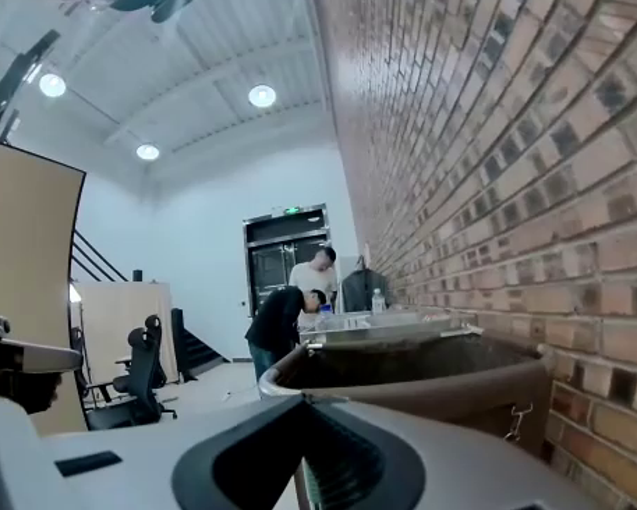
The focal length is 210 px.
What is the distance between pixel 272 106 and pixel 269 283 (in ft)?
14.47

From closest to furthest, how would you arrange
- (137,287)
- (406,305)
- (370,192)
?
(406,305) → (370,192) → (137,287)

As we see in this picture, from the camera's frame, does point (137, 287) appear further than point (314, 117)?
No

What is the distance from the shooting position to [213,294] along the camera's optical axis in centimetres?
457.0

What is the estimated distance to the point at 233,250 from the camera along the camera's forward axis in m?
4.71

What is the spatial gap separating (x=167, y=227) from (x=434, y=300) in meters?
6.22

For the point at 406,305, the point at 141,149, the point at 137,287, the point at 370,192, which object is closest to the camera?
the point at 406,305

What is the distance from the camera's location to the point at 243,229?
15.593ft

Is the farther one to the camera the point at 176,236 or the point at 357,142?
the point at 176,236

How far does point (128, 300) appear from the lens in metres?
2.57

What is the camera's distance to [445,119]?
55.5 cm

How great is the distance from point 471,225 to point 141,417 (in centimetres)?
218.5

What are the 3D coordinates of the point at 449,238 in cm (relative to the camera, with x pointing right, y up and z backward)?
(45.4, 6.6, -68.1)

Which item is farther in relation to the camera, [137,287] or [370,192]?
[137,287]

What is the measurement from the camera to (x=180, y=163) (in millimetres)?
5278

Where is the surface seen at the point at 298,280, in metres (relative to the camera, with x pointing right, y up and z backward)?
(-0.216, -0.284, -2.320)

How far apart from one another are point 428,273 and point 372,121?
3.755ft

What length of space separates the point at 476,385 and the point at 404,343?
0.28m

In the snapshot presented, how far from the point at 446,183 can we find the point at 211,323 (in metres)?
5.19

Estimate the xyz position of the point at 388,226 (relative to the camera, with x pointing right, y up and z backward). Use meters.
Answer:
(0.520, 0.221, -1.562)

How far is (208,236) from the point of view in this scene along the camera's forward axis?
481.7 centimetres

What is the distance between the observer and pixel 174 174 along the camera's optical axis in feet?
17.20

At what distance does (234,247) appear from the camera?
4.72 meters
